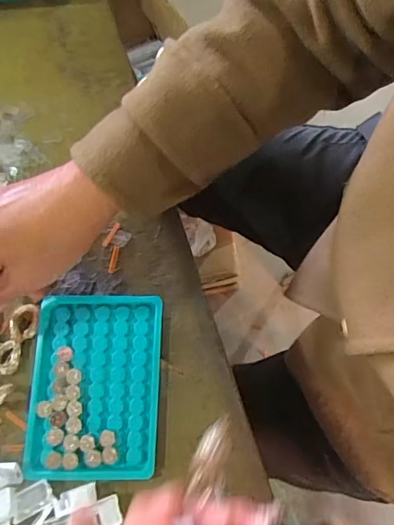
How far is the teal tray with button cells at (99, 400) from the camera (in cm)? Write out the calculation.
Edge pixels: (91, 295), (91, 481)
Real span ≈ 14.1 cm
Span in pixels = 481 − 295 = 186 px
Focal length ≈ 440 px
Distance from the camera = focal length × real span ÷ span in pixels = 440 × 14.1 ÷ 186 = 33.4 cm
